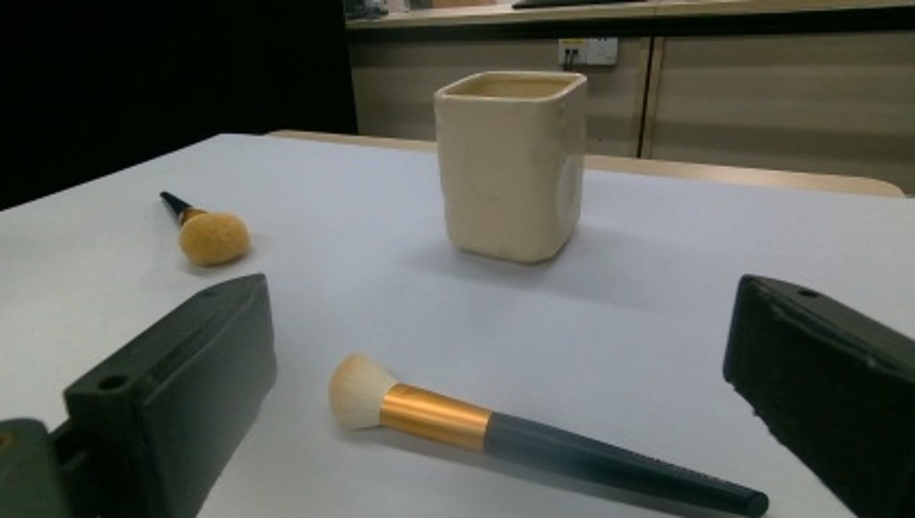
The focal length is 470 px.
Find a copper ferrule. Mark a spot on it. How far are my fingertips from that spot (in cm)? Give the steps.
Where the fingertips would meet: pixel (493, 285), depth: about 11.2 cm
Copper ferrule: pixel (421, 413), depth: about 19.5 cm
Forward = object depth - fingertip depth = 19.5 - 11.2 = 8.3 cm
Right of the fingertips: about -2.3 cm
Down from the fingertips: about 5.8 cm
Straight-line distance = sqrt(forward^2 + right^2 + down^2) = sqrt(8.3^2 + (-2.3)^2 + 5.8^2) = 10.4 cm
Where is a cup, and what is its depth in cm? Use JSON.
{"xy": [510, 113], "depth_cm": 25.9}
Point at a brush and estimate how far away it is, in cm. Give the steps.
Location: (214, 240)
Opposite edges: (191, 260), (207, 211)
Apparent size = sqrt((207 - 191)^2 + (260 - 211)^2) = 52 px
Physical size: about 3.8 cm
Depth = focal length * physical size / apparent size = 470 * 3.8 / 52 = 34.3 cm
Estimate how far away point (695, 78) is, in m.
1.324
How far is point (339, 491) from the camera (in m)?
0.183
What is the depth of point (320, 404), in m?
0.222
